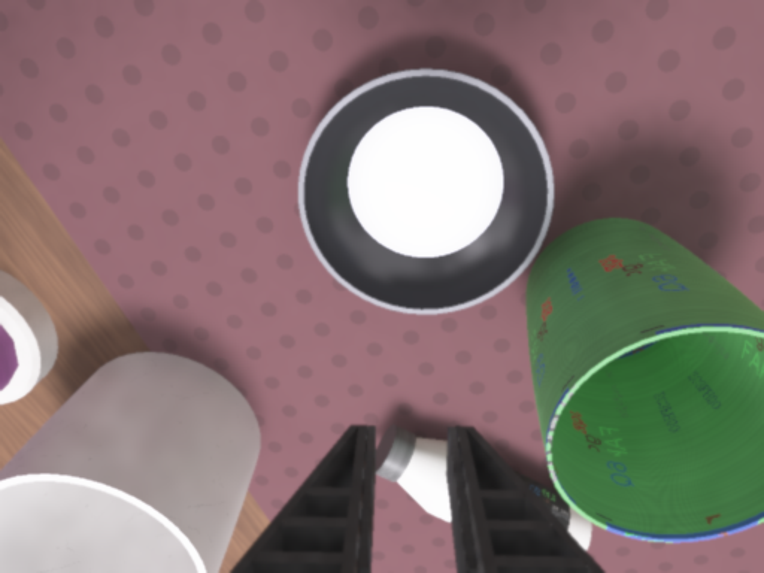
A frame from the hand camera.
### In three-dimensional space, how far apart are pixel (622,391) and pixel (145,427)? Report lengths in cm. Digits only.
24

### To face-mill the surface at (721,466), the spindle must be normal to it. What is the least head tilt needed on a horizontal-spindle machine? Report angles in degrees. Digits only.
2

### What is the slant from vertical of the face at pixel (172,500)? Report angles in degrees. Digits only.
0

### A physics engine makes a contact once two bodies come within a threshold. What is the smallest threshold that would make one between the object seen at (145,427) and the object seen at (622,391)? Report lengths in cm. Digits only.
17

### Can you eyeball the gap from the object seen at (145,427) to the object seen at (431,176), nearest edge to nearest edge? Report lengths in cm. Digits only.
11

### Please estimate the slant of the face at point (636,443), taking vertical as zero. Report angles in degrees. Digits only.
3

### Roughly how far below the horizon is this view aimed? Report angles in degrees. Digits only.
63

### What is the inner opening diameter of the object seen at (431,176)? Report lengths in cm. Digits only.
11

